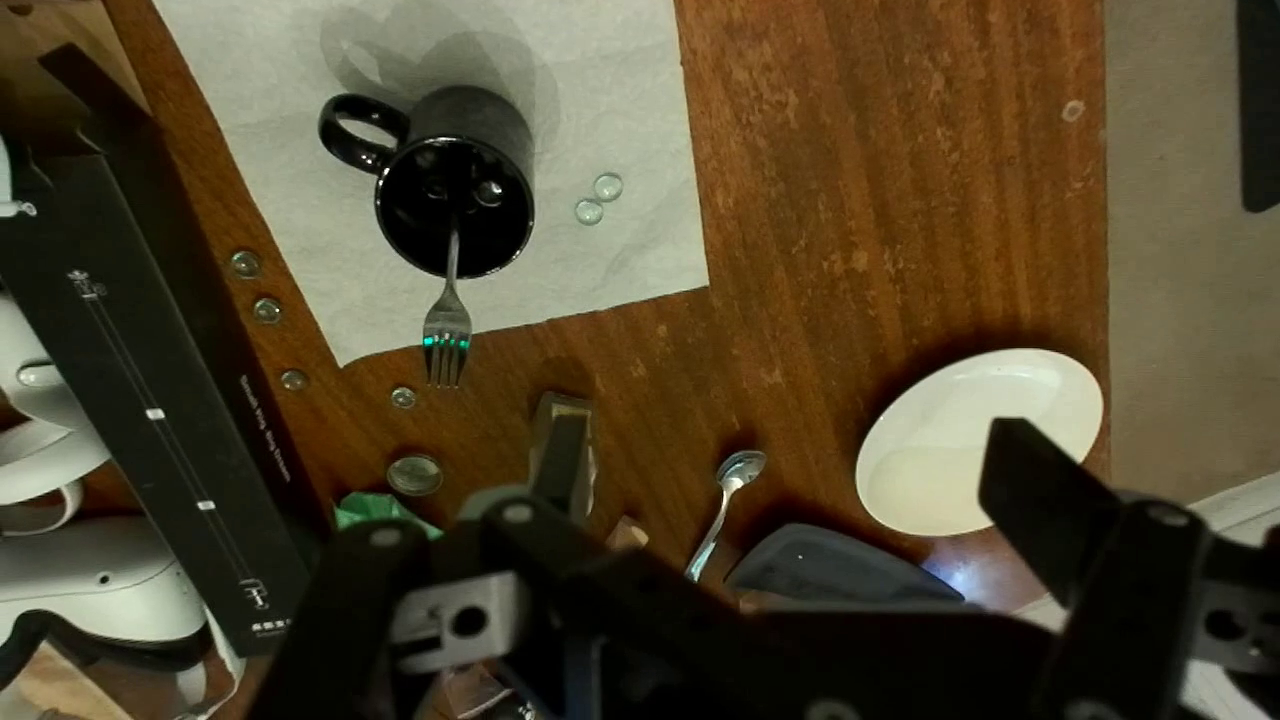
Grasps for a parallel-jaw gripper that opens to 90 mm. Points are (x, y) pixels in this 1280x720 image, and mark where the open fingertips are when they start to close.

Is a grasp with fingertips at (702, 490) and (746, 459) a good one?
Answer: No

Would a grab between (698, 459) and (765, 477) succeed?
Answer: Yes

